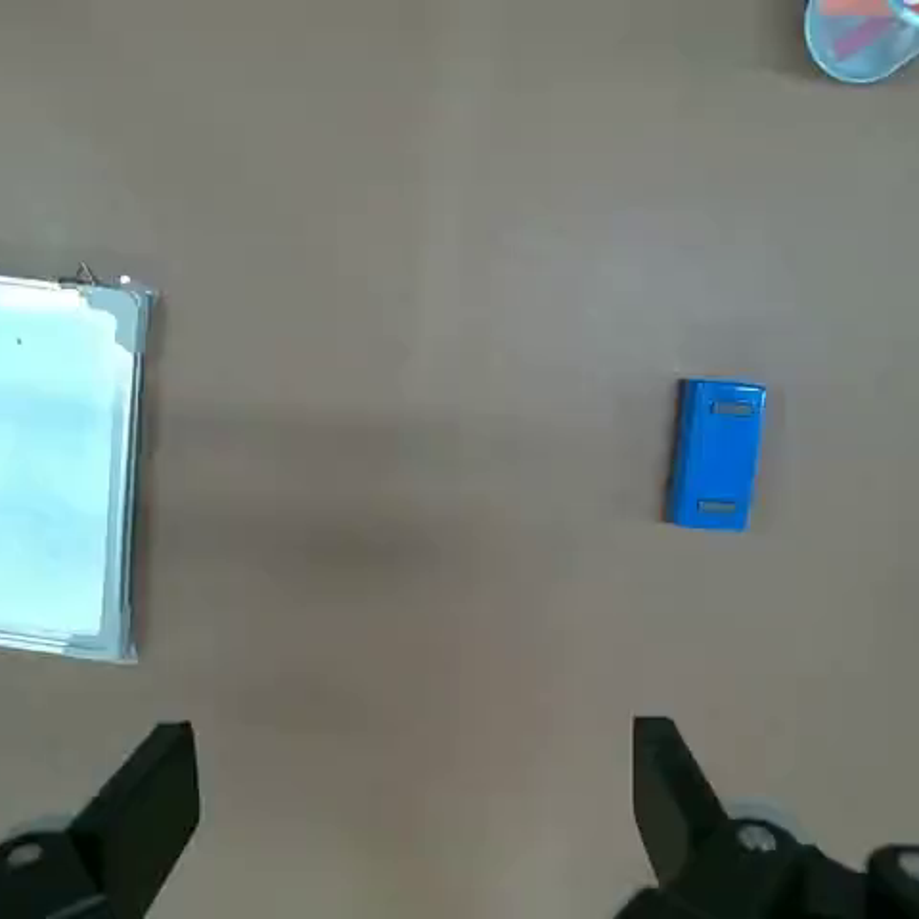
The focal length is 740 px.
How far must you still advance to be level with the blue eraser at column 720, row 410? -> ~15 in.
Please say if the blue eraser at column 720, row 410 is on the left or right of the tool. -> Right.
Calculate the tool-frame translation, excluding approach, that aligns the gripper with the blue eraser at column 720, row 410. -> 8 in to the right; 2 in up.
